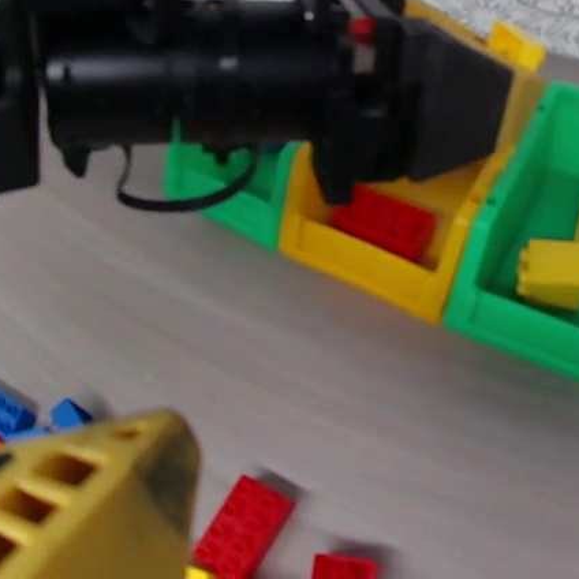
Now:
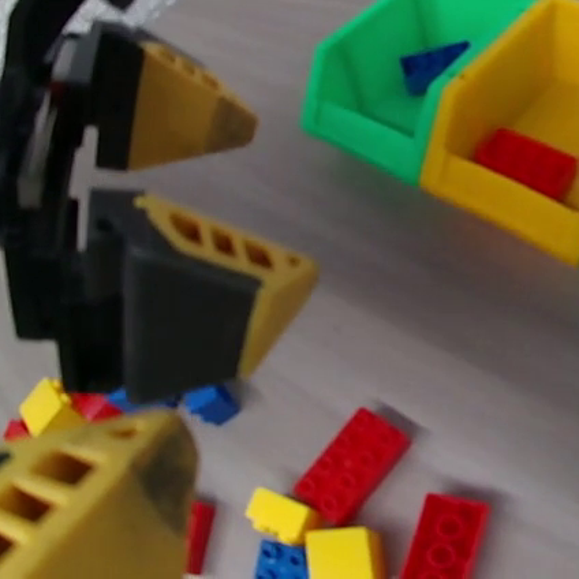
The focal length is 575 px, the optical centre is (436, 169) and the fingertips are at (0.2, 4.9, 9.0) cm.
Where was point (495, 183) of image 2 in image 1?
[351, 246]
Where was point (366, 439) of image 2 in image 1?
[251, 505]
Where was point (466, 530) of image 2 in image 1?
out of view
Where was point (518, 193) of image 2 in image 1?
[374, 255]
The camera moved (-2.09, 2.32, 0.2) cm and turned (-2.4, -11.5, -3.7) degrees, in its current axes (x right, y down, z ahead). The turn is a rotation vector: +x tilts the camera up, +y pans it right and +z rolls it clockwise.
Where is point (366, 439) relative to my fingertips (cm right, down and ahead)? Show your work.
Match in image 1: (251, 505)
Lens distortion: too large to triangulate
Estimated depth ~ 27.9 cm
Right of the camera ~ -3.7 cm
Down from the camera ~ 14.4 cm
Offset = (right, down, depth) - fingertips = (-3.7, 14.4, 27.9) - (0.2, 4.9, 9.0) = (-3.9, 9.5, 18.9) cm
If I closed now, would that point be between the fingertips? no
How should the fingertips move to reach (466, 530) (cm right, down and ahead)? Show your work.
Match in image 1: out of view, so can't triangulate
Estimated depth ~ 23.7 cm
Right of the camera ~ 1.5 cm
Down from the camera ~ 17.7 cm
Offset = (right, down, depth) - fingertips = (1.5, 17.7, 23.7) - (0.2, 4.9, 9.0) = (1.3, 12.8, 14.7) cm
If I closed now, would that point be between the fingertips? no
